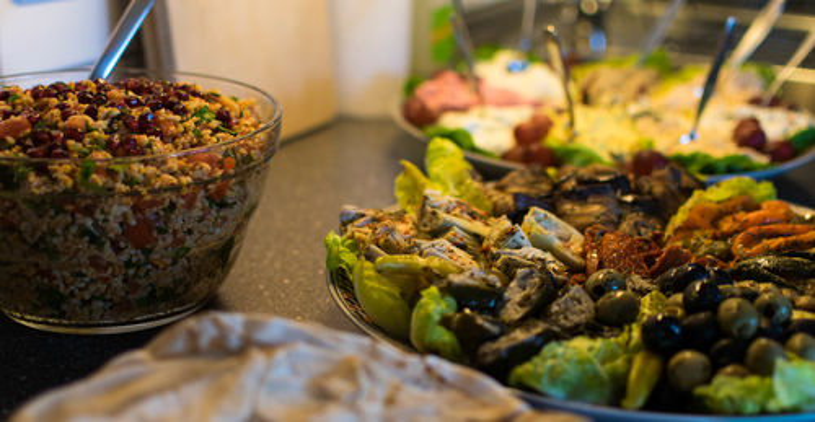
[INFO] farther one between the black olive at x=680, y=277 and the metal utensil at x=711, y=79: metal utensil
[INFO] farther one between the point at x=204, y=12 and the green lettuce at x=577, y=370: point at x=204, y=12
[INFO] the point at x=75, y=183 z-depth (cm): 63.4
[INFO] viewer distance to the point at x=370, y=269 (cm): 67.4
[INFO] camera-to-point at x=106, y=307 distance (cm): 67.7
